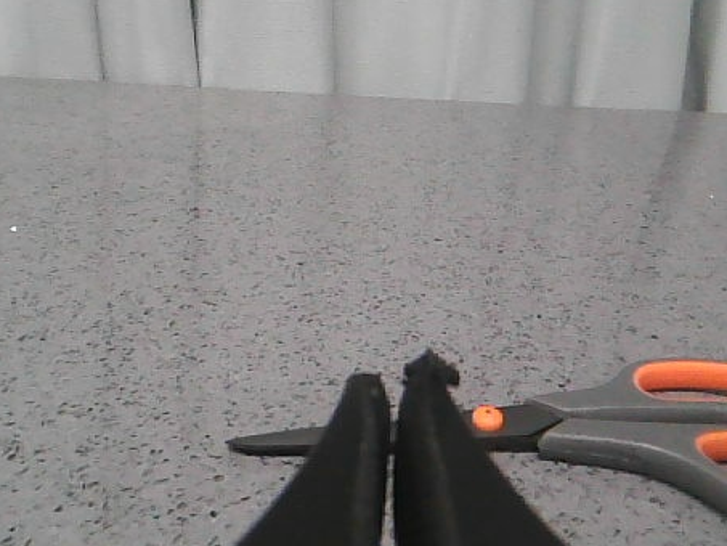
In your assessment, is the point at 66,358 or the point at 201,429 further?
the point at 66,358

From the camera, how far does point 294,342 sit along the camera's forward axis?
302 mm

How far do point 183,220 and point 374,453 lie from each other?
321mm

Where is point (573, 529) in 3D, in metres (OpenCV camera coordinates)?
(0.059, 0.071, 0.227)

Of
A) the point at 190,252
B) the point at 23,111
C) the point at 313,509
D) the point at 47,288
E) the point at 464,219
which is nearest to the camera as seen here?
the point at 313,509

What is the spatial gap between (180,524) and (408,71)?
0.47 meters

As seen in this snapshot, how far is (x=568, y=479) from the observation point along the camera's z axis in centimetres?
24.5

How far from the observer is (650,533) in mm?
227

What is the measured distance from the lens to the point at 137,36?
1.960 feet

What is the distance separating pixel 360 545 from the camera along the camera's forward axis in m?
0.07

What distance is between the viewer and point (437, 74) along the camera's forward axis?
2.024 ft

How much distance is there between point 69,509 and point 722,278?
296mm

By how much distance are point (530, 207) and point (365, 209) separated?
93 mm

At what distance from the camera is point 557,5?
609 millimetres

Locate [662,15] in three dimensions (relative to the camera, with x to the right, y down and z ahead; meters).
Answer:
(0.235, -0.202, 0.603)

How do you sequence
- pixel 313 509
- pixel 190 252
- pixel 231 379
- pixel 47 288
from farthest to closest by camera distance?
1. pixel 190 252
2. pixel 47 288
3. pixel 231 379
4. pixel 313 509

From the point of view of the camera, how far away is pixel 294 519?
0.257ft

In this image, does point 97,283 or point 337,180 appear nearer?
point 97,283

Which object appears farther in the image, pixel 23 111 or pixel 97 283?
pixel 23 111

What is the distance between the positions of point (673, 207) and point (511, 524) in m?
0.41

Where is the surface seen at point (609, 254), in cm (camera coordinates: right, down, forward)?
(12.2, -0.9, 38.9)

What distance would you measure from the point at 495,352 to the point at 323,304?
2.88 inches

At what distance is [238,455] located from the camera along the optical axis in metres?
0.25
